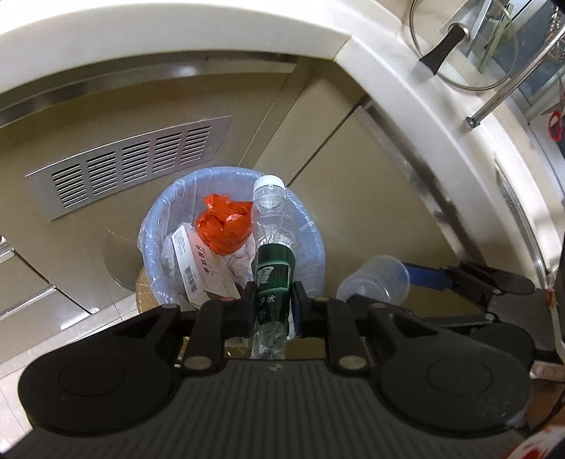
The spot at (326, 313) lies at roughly 9.6 cm from the camera.
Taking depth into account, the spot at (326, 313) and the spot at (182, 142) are 25.7 cm apart.
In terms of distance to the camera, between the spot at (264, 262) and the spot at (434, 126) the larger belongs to the spot at (434, 126).
